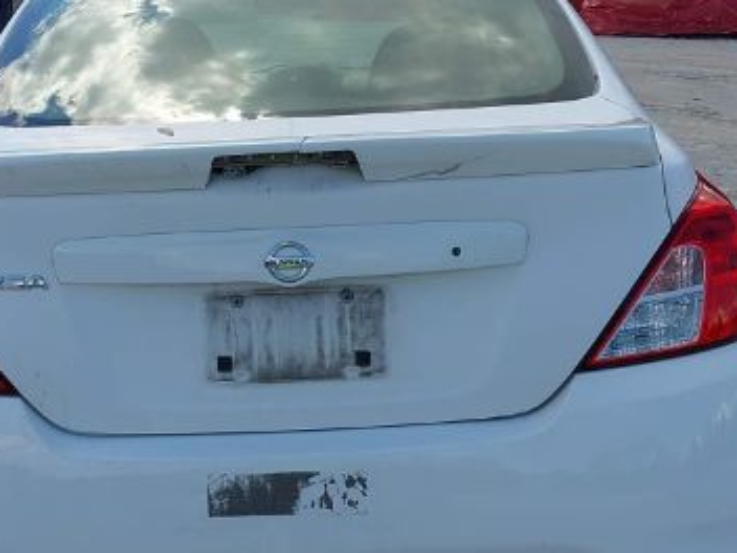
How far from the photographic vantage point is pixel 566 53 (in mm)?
3463

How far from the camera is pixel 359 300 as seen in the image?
273cm

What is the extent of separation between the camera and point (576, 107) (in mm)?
3076

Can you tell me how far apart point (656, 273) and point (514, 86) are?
65cm

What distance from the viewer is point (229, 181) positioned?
2692 mm

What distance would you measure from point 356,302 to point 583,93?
0.82 metres

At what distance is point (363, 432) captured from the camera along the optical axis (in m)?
2.74

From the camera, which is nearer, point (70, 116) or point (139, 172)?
point (139, 172)

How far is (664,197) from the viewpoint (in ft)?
9.35

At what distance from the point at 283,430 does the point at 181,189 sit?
48 centimetres

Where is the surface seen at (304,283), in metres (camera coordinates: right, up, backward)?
(-0.12, -0.01, -2.68)

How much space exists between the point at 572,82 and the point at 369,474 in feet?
3.55

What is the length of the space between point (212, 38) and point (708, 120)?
10999 mm

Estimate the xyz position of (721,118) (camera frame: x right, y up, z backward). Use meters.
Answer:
(3.27, 1.47, -14.10)

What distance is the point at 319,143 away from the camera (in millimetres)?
2711

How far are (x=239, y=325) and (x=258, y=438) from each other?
21 centimetres

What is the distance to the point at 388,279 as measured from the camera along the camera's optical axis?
2.72 m

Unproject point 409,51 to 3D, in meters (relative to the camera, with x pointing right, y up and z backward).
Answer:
(0.09, 0.52, -3.47)

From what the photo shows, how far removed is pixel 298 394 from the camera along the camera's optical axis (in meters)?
2.72
